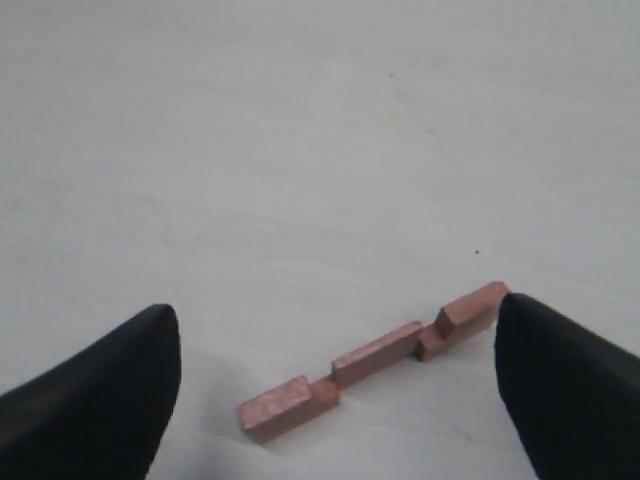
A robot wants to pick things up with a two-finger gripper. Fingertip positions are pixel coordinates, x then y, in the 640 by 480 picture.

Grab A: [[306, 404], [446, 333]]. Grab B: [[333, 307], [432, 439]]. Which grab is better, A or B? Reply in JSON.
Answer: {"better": "B", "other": "too_narrow"}

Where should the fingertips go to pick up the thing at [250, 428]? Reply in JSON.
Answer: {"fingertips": [[355, 328], [400, 409]]}

